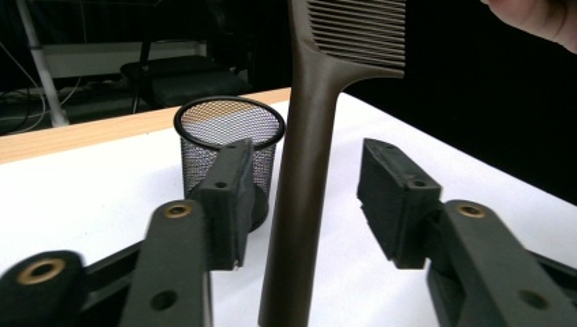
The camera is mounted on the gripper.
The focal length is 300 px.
Depth of the slim brown plastic comb @ 304,169 from the viewer in mm? -> 84
Tell me the distance between the slim brown plastic comb @ 304,169 and the spot at pixel 219,52. [mm] -> 2079
Quick one: how much further out is the spot at pixel 219,52 than the spot at pixel 230,160 in mm? -> 1878
What depth would a depth sensor at the camera report for the spot at pixel 433,214 in mm? -> 74
What distance is the spot at pixel 374,293 from the camera at in mm? -> 243
